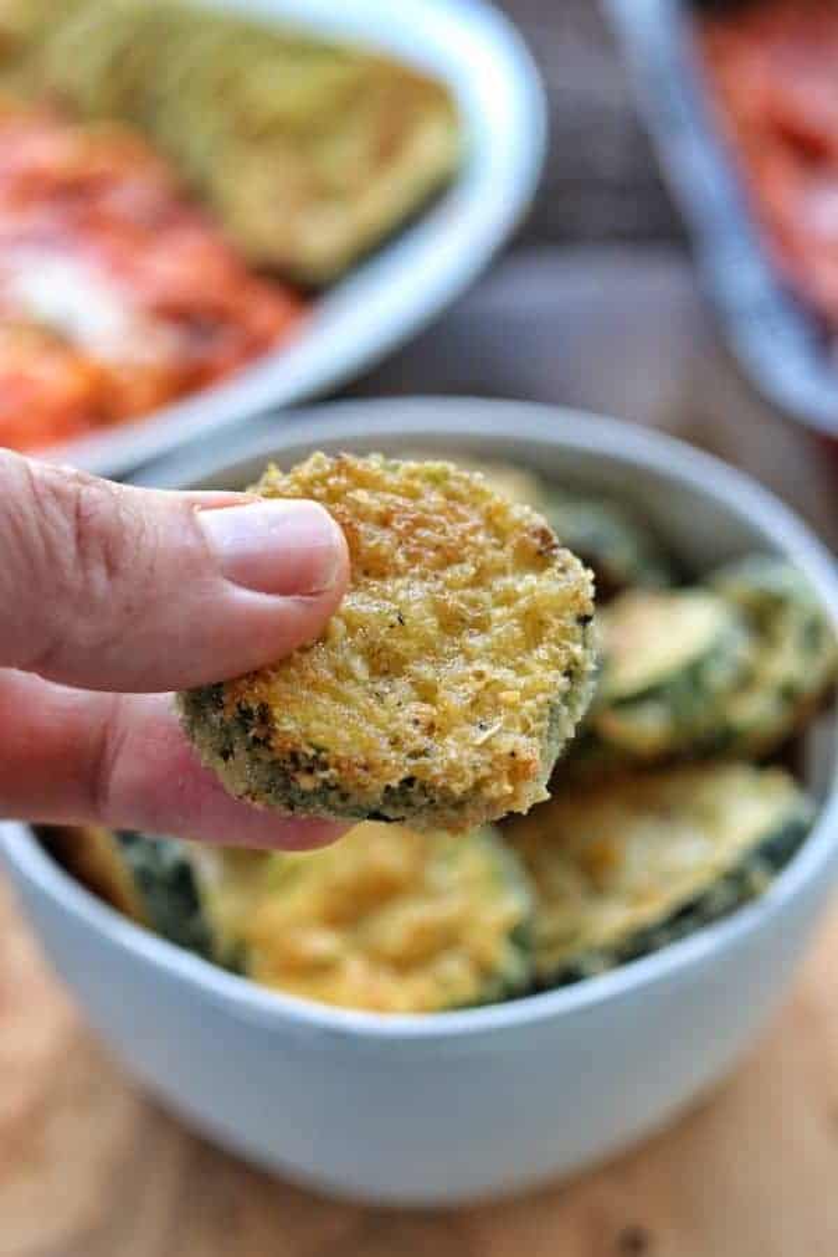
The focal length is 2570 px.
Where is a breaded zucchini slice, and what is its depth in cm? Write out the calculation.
Position in the image: (415, 658)
Edges: (287, 809), (535, 516)
Apparent size = √((535 - 287)² + (809 - 516)²) = 384 px
Real size ≈ 4.0 cm
Depth = focal length · real size / apparent size = 2570 · 4.0 / 384 = 26.8 cm
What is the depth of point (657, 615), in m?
0.37
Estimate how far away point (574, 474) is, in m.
0.40
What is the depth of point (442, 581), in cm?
27.6
